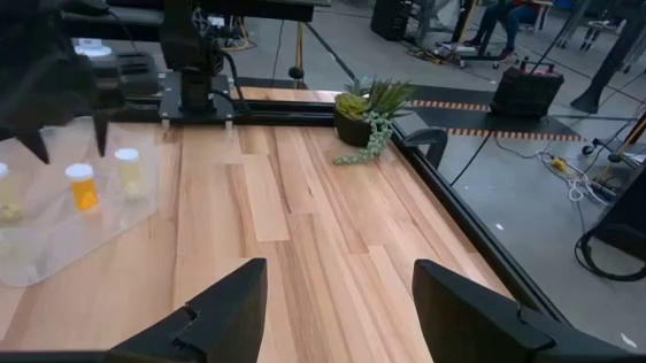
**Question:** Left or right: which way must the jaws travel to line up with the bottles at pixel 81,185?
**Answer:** Left.

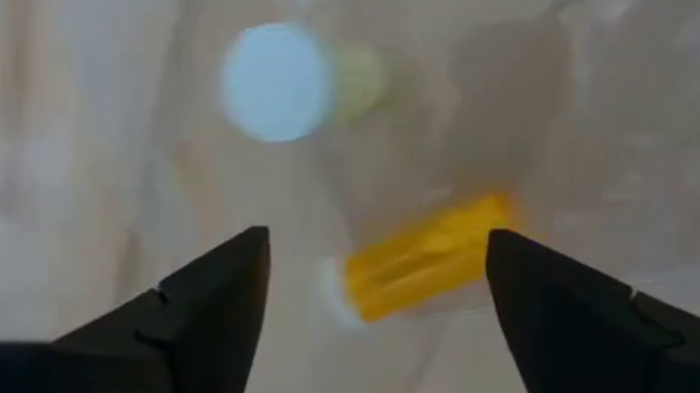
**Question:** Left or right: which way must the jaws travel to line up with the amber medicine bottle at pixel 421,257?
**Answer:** Right.

